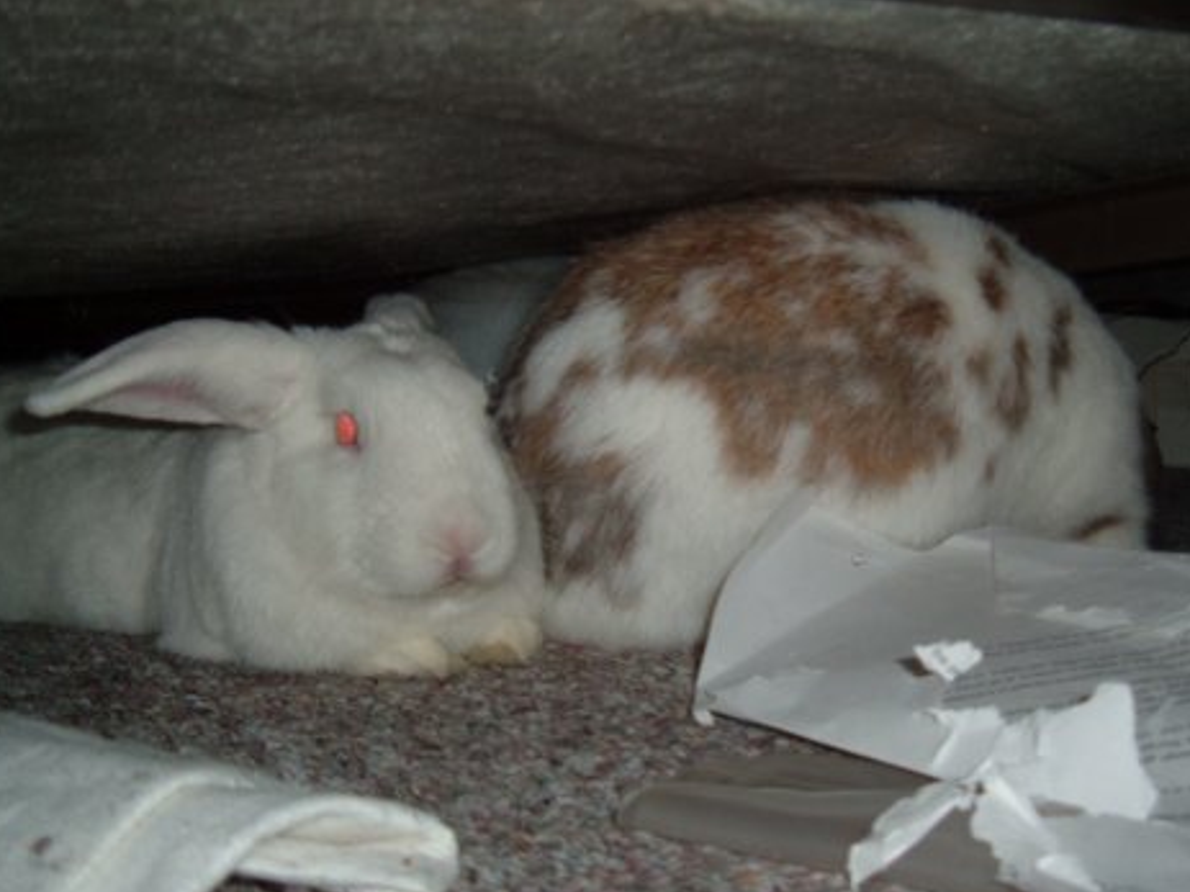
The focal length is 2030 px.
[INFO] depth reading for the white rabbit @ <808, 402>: 89.9 cm
